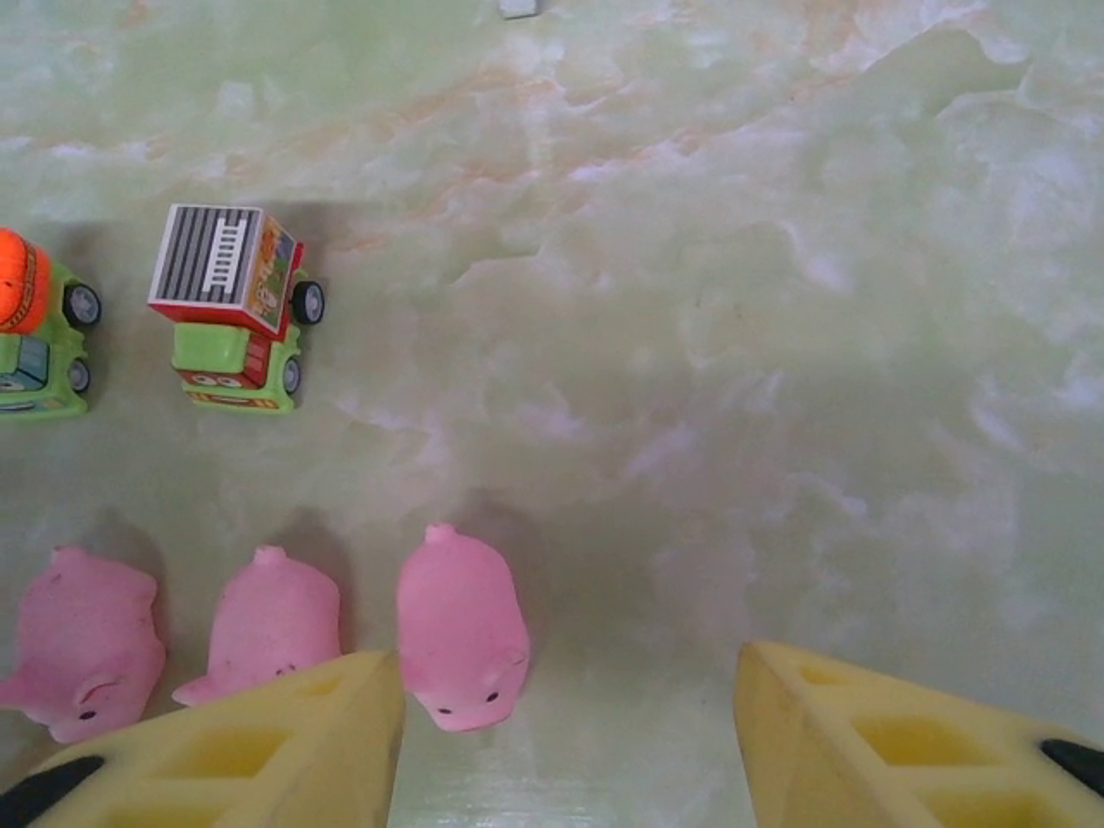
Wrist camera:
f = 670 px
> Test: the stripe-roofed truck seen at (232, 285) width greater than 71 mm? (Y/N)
N
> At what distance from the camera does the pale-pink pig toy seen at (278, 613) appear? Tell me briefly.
Somewhere near 161 mm.
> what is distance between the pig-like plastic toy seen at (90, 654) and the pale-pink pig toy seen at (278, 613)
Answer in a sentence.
It comes to 48 mm.
